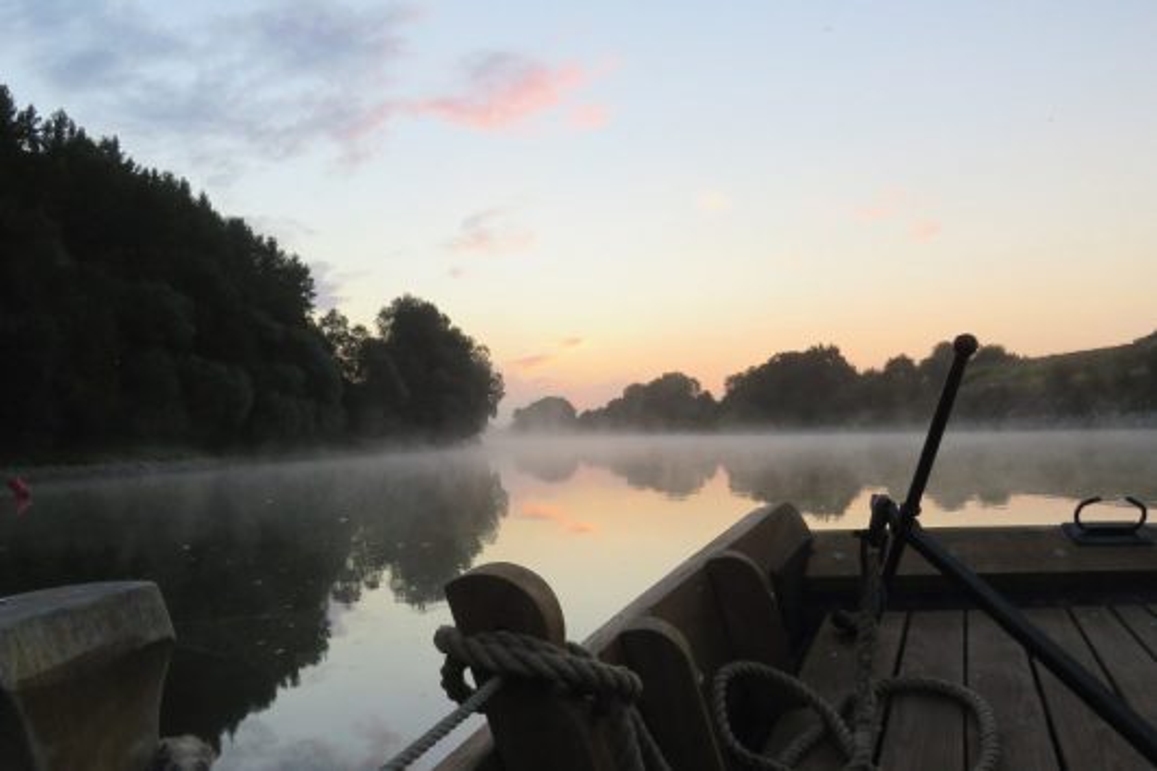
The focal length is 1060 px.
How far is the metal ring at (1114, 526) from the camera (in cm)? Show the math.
Edge pixels: (1072, 514), (1148, 515)
True size ≈ 32.1 cm
Size in the image = √((1148 - 1072)² + (515 - 514)²) = 76 px
Distance = focal length · true size / size in the image = 1060 · 32.1 / 76 = 447.7 cm
